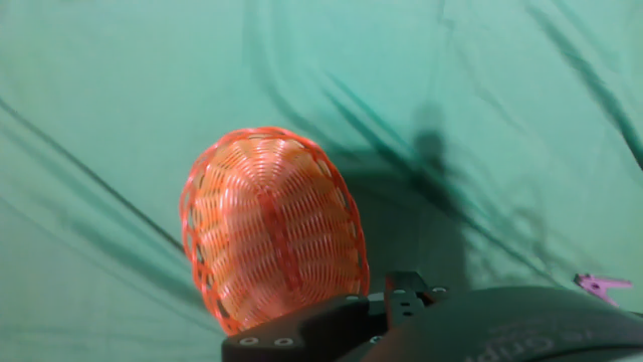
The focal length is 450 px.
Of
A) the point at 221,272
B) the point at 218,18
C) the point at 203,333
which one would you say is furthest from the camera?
the point at 203,333

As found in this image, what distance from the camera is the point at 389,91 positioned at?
40.4 centimetres

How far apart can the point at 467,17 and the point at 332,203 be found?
19.9 centimetres

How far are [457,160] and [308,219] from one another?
14.9cm

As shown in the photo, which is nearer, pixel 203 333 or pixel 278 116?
pixel 278 116

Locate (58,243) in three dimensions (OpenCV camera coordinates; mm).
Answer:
(-241, 55, 409)

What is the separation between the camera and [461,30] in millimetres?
396

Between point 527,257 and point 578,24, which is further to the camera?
point 527,257

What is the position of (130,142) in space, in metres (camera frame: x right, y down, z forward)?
(-0.172, -0.035, 0.396)

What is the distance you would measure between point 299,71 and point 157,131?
134 mm

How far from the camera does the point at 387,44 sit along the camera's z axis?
0.395 meters

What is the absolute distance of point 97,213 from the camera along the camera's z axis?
16.01 inches

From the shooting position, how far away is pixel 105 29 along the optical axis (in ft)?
1.228

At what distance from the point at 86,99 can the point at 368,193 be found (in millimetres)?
257

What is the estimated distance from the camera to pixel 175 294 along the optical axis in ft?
1.409

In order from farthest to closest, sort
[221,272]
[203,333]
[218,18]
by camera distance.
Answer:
[203,333] > [221,272] > [218,18]

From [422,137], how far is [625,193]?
21.2cm

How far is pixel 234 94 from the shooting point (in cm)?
39.4

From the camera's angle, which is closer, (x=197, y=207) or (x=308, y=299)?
(x=197, y=207)

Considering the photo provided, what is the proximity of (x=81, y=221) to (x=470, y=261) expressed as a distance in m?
0.365

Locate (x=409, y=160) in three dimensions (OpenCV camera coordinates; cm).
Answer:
(7.5, -2.1, 41.9)

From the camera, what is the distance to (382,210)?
1.406 ft

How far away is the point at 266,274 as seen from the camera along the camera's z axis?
42.2 cm
